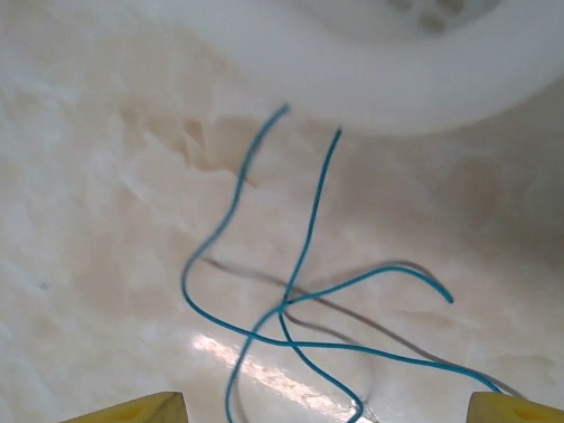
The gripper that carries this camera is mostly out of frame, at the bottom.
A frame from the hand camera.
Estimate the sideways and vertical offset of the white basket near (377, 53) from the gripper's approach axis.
2.0cm to the right / 6.6cm up
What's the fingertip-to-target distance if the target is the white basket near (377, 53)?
13.5cm
